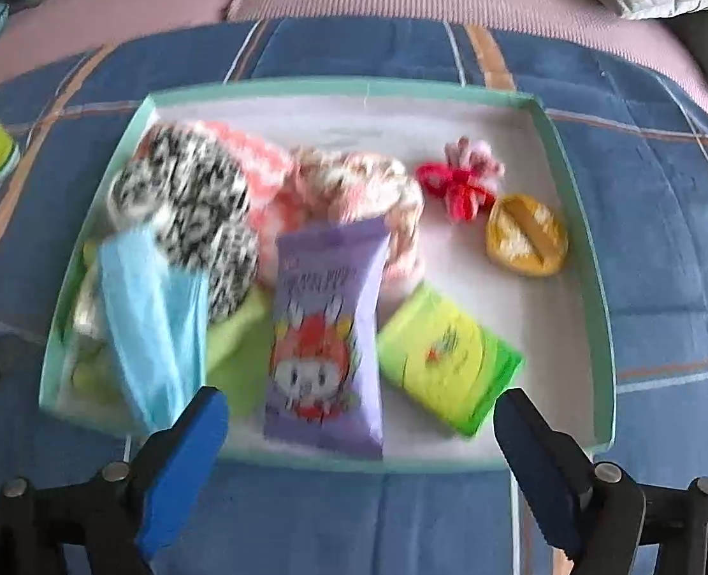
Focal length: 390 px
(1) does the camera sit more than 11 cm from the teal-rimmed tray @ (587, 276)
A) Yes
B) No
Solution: A) Yes
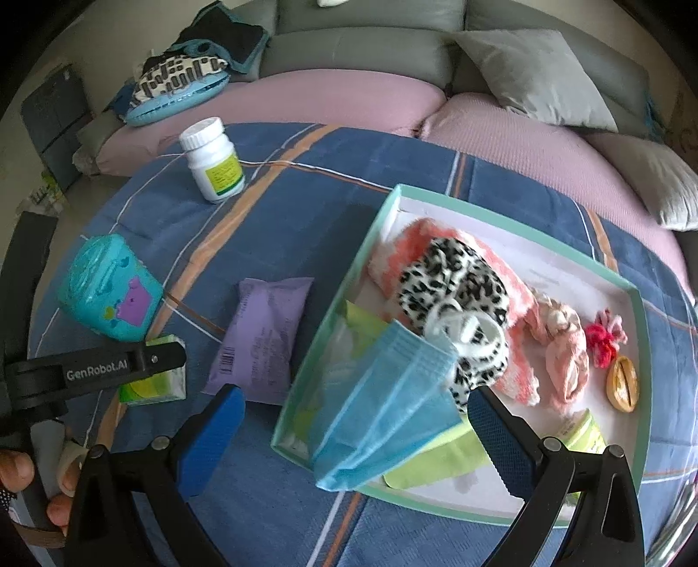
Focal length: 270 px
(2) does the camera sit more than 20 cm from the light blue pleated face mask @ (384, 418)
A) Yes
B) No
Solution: B) No
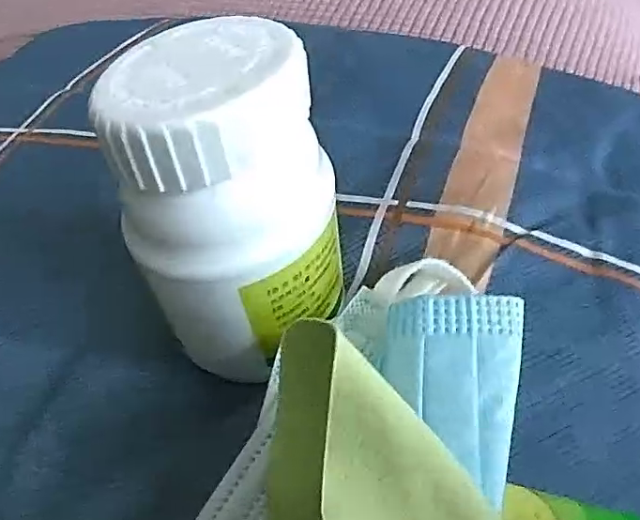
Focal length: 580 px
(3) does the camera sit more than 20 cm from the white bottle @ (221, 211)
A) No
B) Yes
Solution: A) No
